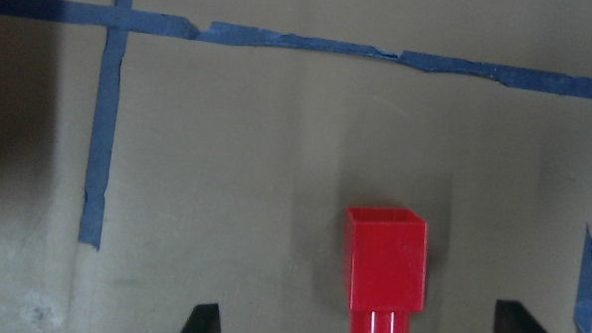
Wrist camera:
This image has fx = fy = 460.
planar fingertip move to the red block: right: 1.4 centimeters; up: 1.7 centimeters
